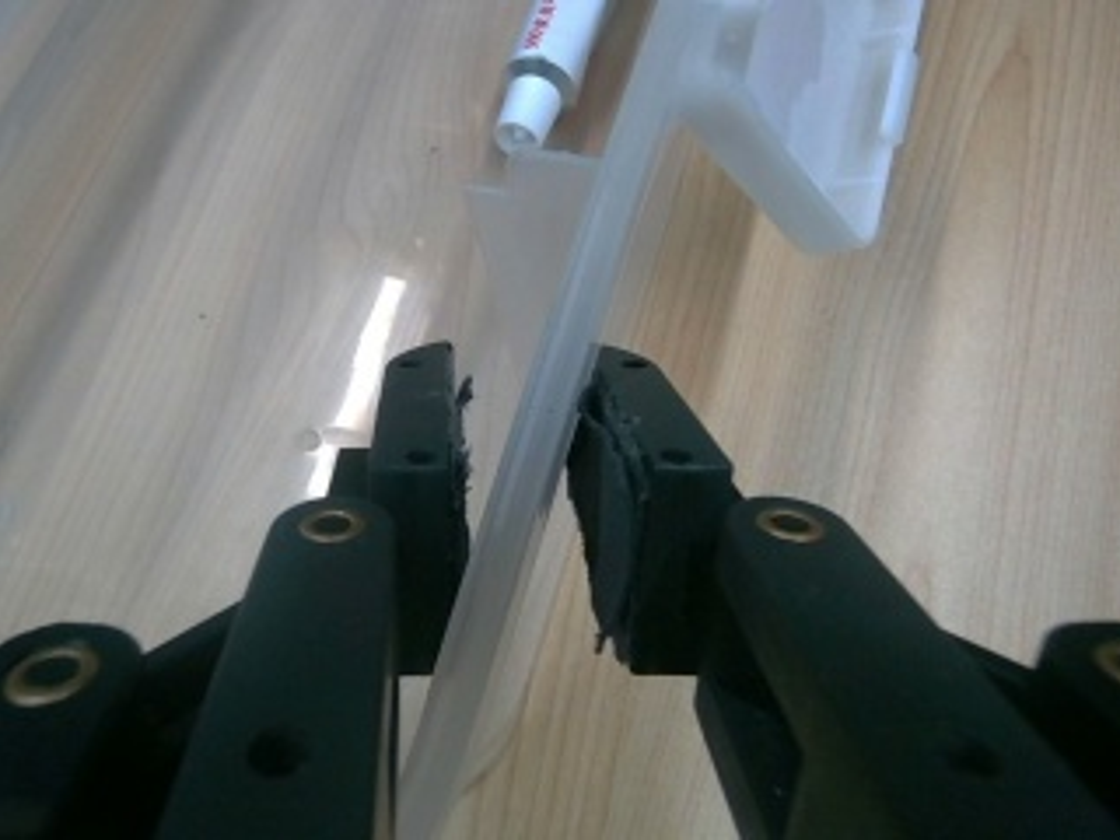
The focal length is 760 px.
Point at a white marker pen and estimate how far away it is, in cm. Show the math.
Position in the image: (558, 64)
Opposite edges: (514, 61), (579, 85)
Apparent size = √((579 - 514)² + (85 - 61)²) = 69 px
Actual size ≈ 1.8 cm
Depth = focal length · actual size / apparent size = 760 · 1.8 / 69 = 19.8 cm
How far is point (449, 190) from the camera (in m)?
0.21
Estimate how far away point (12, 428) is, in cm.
21.2
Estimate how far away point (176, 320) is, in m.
0.21
